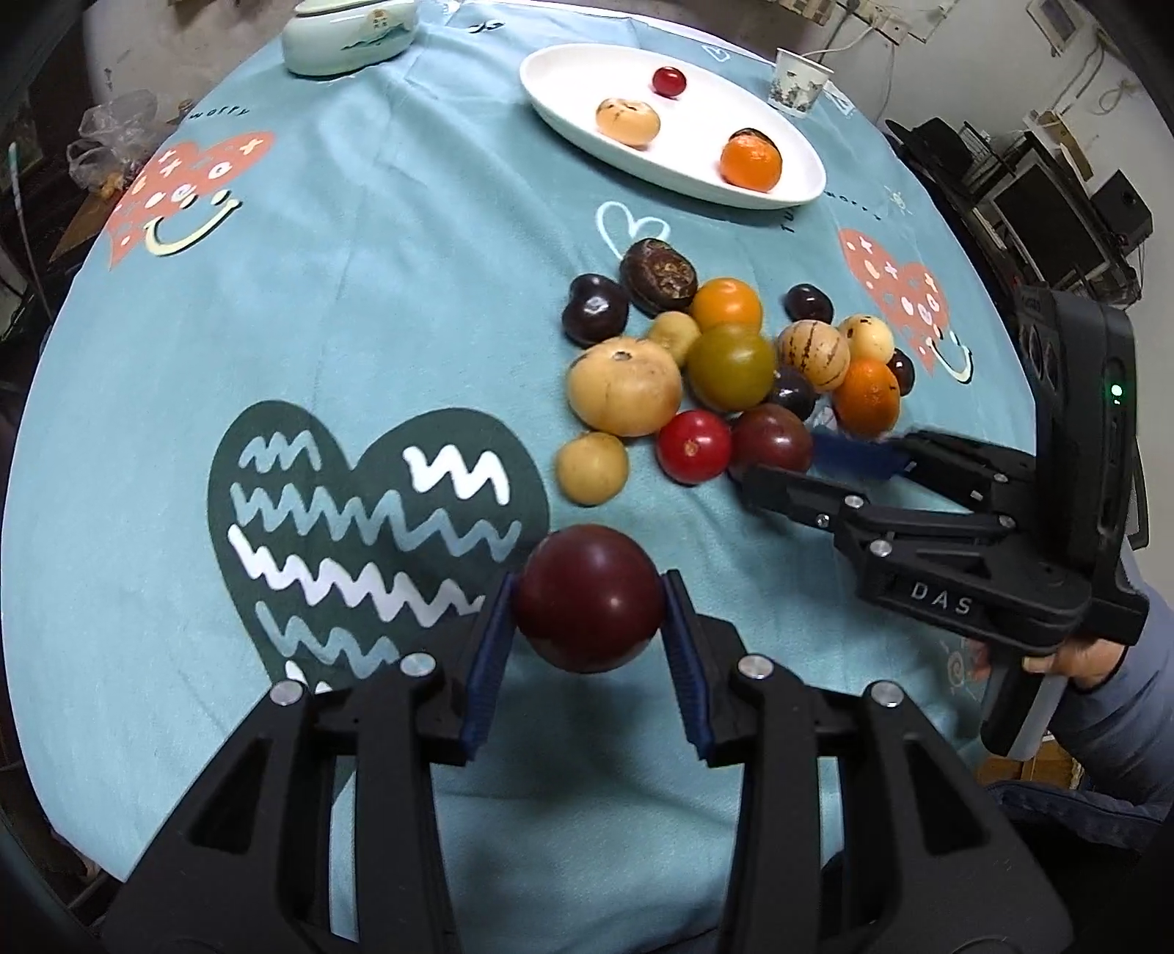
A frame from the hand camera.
To fit around the tan fruit at column 588, row 465, the fingers should spread three centimetres.
The real-world width of the small red fruit at column 695, row 445 is close to three centimetres.
Of the two, the white oval plate and the tan fruit at column 588, row 465, the one nearest the camera is the tan fruit.
